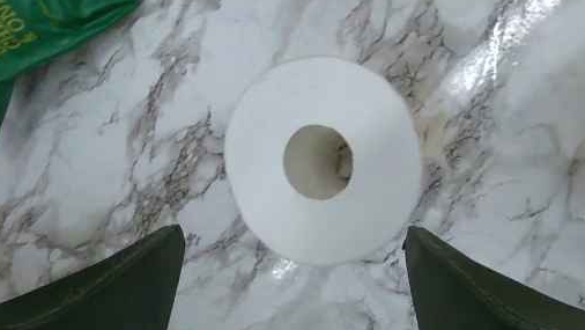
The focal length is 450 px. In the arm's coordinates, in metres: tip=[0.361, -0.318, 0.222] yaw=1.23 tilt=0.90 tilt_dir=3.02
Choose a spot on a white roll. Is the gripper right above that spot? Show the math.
White roll: pixel (338, 197)
Spot straight below the gripper: (344, 216)
Offset right in the picture ≈ -0.003 m
Offset up in the picture ≈ 0.009 m
Picture right, in the arm's axes = (cos(yaw), sin(yaw)) = (cos(1.23), sin(1.23)) = (0.334, 0.942)
Picture up, in the arm's axes = (-sin(yaw), cos(yaw)) = (-0.942, 0.334)
Move = offset right × picture right + offset up × picture up = -0.003 × (0.334, 0.942) + 0.009 × (-0.942, 0.334) = (-0.009, 0.000) m
Goal = tip + move = (0.361, -0.318) + (-0.009, 0.000) = (0.352, -0.318) m
Distance to move = √((-0.009)² + 0.000²) = 0.009 m
Lined up (within 0.02 m)? 0.009 < 0.02, so yes
